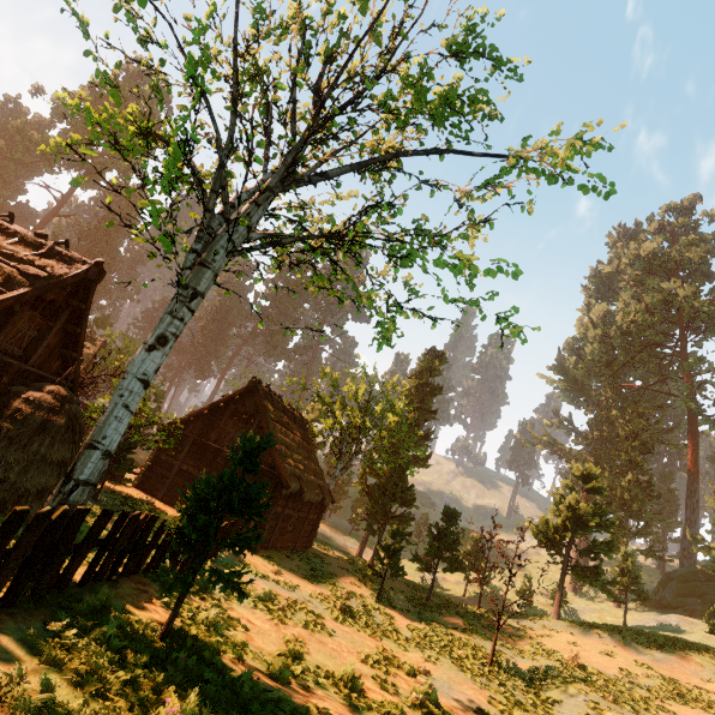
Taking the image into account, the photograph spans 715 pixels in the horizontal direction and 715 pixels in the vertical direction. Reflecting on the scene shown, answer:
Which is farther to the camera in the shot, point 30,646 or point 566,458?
point 566,458

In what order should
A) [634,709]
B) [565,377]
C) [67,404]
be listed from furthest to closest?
[565,377], [634,709], [67,404]

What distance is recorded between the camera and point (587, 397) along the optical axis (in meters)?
67.1

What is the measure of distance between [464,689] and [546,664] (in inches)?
269

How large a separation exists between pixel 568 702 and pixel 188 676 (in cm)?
1347

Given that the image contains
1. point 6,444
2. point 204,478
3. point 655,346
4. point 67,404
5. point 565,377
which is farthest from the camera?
point 565,377

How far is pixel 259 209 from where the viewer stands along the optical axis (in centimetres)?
925

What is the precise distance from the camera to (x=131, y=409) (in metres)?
7.47

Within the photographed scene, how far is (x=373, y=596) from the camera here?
64.9 ft

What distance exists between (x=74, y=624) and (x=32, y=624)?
1.96 feet

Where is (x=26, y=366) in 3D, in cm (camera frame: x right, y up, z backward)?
(-1116, -30, -1281)

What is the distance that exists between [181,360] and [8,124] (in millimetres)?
44583

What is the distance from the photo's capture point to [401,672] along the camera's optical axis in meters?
11.6

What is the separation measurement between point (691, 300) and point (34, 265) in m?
68.0

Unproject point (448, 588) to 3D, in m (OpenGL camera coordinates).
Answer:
(9.66, -24.71, -41.51)

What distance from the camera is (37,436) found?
9.45 meters

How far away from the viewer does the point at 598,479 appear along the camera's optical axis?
94.8 ft

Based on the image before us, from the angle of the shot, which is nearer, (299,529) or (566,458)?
(299,529)

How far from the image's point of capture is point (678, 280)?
54.7m

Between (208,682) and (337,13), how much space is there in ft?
51.0

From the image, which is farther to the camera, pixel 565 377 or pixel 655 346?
pixel 565 377

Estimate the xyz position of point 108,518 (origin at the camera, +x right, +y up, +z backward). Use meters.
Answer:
(-4.46, -2.89, -6.84)

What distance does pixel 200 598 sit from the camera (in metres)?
10.5
